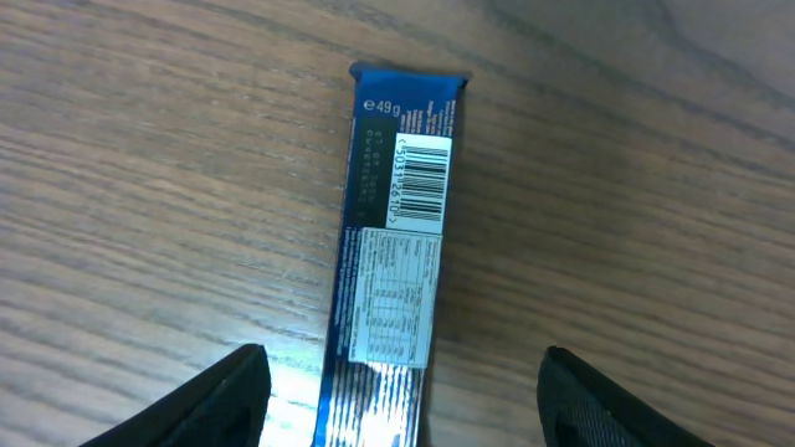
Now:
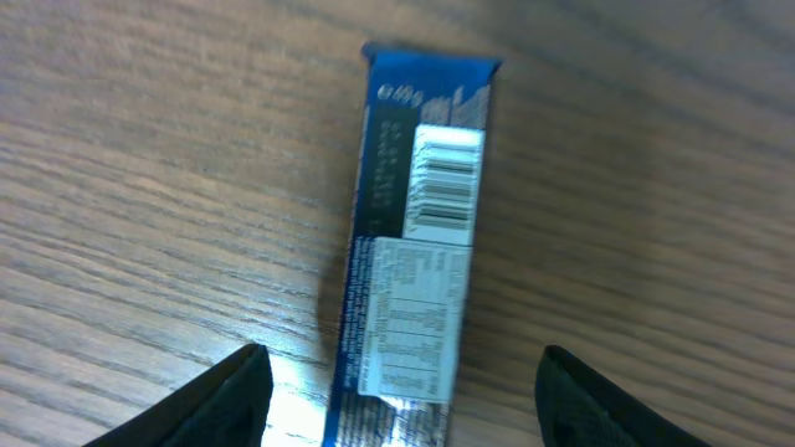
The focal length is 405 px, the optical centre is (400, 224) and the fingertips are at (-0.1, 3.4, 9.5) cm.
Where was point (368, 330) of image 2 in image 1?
[356, 306]
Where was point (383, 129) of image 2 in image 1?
[367, 137]
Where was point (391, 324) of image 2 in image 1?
[376, 301]
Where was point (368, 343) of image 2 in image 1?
[356, 317]
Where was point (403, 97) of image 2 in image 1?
[383, 110]
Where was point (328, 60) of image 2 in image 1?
[322, 78]
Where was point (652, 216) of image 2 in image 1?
[601, 209]
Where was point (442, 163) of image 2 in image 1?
[418, 165]
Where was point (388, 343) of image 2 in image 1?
[373, 317]
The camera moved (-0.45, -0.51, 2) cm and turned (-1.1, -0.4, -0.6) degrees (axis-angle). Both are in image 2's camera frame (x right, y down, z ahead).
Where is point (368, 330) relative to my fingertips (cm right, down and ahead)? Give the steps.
In image 1: (356, 306)
Lens distortion: small
With the camera's turn undone = (356, 306) rotated by (1.1, 0.4, 0.6) degrees = (358, 297)
Disparity in y = 297 − 330 = -33 px
Pixels from centre = 297 − 224 = 73 px
Depth = (focal length × move down − pixels from centre × move ahead) ÷ disparity = (405 × (-0.51) − 73 × 2) ÷ (-33) = (-206.55 − 146) ÷ (-33) = -352.55 ÷ (-33) = 10.7 cm
Right of the camera = (x − centre x) × depth ÷ focal length = (368 − 400) × 10.7 ÷ 405 = -0.8 cm
Down from the camera = (y − centre y) × depth ÷ focal length = (330 − 224) × 10.7 ÷ 405 = 2.8 cm
Offset = (right, down, depth) − fingertips = (-0.8, 2.8, 10.7) − (-0.1, 3.4, 9.5) = (-0.7, -0.6, 1.2) cm
Between the fingers? maybe
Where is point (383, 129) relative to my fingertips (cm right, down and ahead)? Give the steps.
In image 1: (367, 137)
Lens distortion: small
With the camera's turn undone = (367, 137) rotated by (1.1, 0.4, 0.6) degrees = (371, 129)
Disparity in x = 371 − 383 = -12 px
Pixels from centre = 371 − 400 = -29 px
Depth = (focal length × move right − pixels from centre × move ahead) ÷ disparity = (405 × (-0.45) − (-29) × 2) ÷ (-12) = (-182.25 − (-58)) ÷ (-12) = -124.25 ÷ (-12) = 10.4 cm
Right of the camera = (x − centre x) × depth ÷ focal length = (383 − 400) × 10.4 ÷ 405 = -0.4 cm
Down from the camera = (y − centre y) × depth ÷ focal length = (129 − 224) × 10.4 ÷ 405 = -2.4 cm
Offset = (right, down, depth) − fingertips = (-0.4, -2.4, 10.4) − (-0.1, 3.4, 9.5) = (-0.3, -5.8, 0.9) cm
Between the fingers? no
